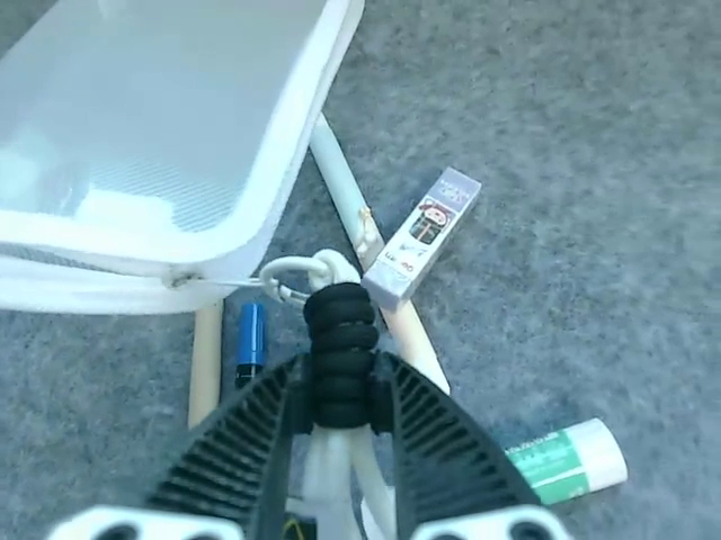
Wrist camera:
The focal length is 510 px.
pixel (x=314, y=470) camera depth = 12.2cm
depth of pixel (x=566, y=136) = 21.1cm
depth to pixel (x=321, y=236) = 21.6cm
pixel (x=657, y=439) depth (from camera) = 16.6cm
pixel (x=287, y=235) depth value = 21.9cm
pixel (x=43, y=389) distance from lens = 21.5cm
